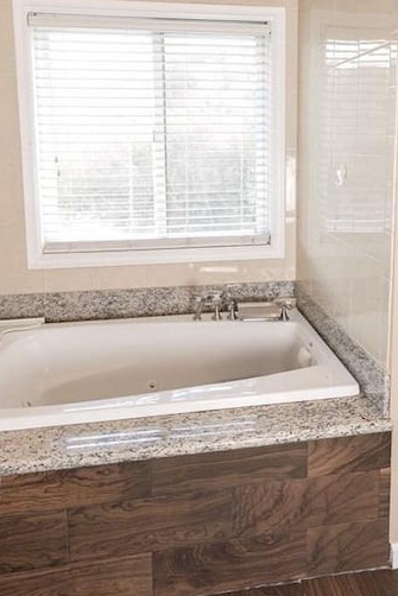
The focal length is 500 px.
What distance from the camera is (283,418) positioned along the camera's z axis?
168 cm

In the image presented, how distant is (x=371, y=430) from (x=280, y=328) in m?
0.77

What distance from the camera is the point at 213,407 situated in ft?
5.77

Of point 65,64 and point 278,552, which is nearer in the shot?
point 278,552

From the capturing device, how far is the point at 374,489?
1703 millimetres

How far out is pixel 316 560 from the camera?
5.79 feet

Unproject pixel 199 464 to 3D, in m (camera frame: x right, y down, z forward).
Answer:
(0.01, 0.47, 1.62)

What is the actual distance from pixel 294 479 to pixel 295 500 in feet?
0.24

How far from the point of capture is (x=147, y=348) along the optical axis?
2.41m

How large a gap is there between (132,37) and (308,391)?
5.64ft

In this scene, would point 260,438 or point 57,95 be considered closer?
point 260,438

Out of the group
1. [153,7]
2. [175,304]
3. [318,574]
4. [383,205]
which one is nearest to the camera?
[383,205]

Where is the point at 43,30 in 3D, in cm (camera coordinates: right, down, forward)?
(-71, -122, 215)

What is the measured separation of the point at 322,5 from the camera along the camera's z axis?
72.2 inches

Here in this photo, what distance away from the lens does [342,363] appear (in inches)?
76.5

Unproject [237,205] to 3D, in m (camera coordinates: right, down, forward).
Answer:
(0.20, -0.48, 2.48)

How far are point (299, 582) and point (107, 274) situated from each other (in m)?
1.46

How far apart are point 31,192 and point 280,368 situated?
140 centimetres

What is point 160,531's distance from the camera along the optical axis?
1674 mm

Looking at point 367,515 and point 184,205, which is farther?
point 184,205

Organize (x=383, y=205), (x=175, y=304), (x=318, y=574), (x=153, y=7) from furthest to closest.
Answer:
(x=175, y=304) → (x=153, y=7) → (x=318, y=574) → (x=383, y=205)

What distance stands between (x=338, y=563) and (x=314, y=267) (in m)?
1.10

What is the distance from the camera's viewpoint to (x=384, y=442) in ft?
5.40
